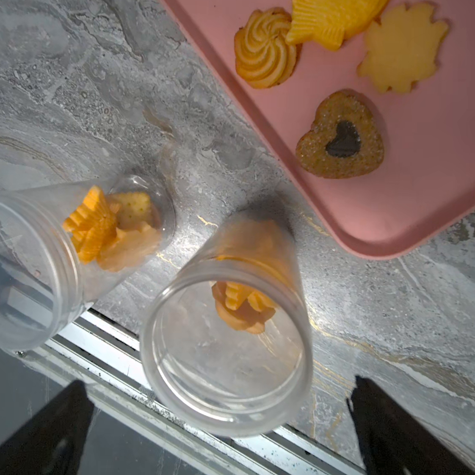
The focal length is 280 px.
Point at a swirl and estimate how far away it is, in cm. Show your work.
Position in the image: (265, 54)
Opposite edges: (235, 52), (295, 44)
Apparent size = √((295 - 235)² + (52 - 44)²) = 61 px
Actual size ≈ 3.7 cm
Distance from the camera = focal length × actual size / apparent size = 280 × 3.7 / 61 = 17.0 cm
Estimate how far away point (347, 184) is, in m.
0.193
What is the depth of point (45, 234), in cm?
11.5
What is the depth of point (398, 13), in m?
0.157
